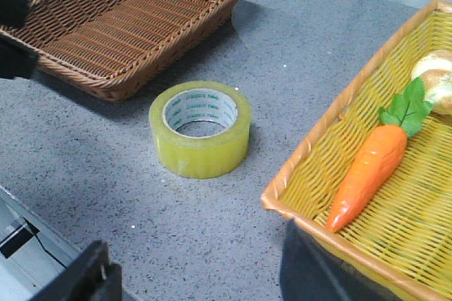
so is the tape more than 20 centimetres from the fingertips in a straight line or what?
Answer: yes
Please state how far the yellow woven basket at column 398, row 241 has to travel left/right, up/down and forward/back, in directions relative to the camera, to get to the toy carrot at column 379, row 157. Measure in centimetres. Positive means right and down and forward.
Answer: -0.6, -7.5, +2.4
